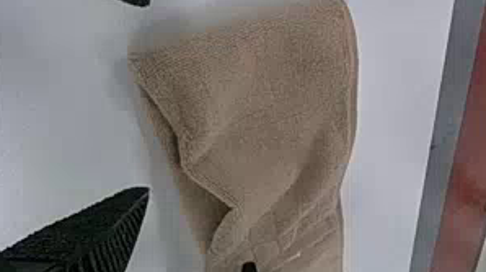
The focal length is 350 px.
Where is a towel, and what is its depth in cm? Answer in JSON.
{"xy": [248, 87], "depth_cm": 27.7}
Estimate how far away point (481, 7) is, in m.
1.918
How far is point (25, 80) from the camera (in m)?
0.213
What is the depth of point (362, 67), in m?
0.376
